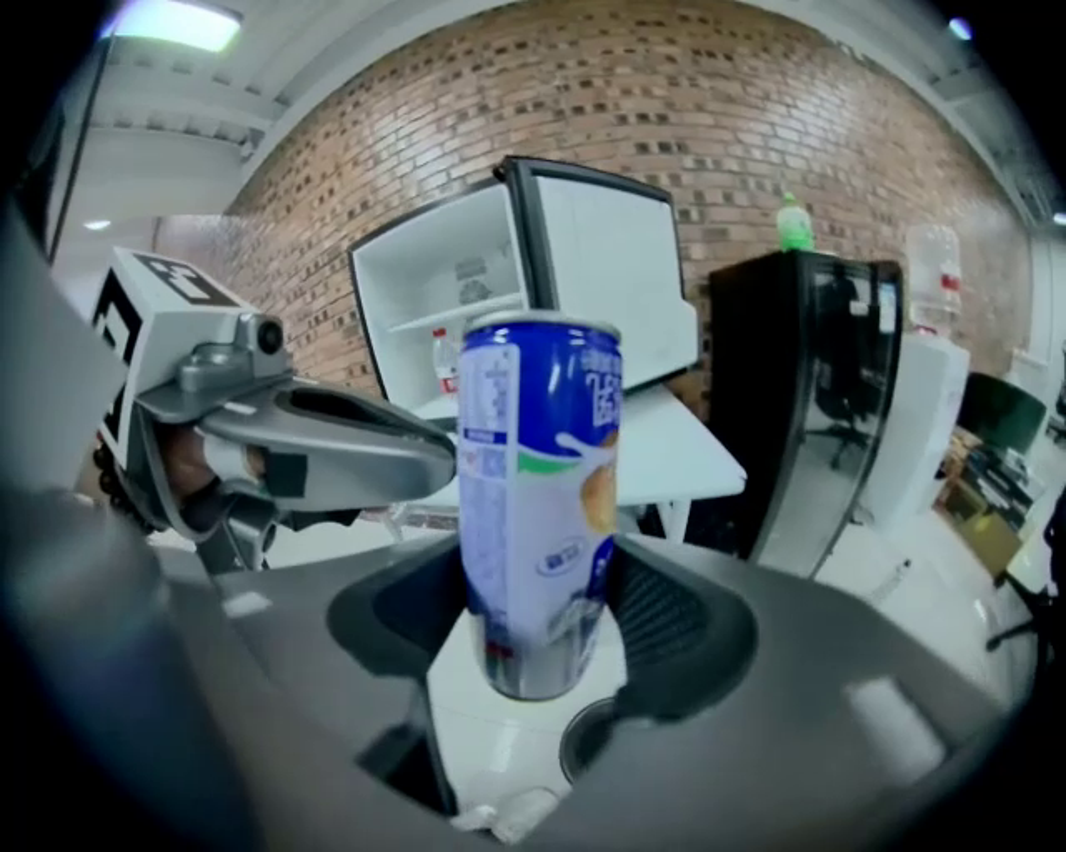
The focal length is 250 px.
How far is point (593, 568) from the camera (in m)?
0.069
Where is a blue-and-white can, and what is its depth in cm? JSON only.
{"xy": [538, 501], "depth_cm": 6.2}
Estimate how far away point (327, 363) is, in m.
1.033
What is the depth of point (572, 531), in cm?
6.5
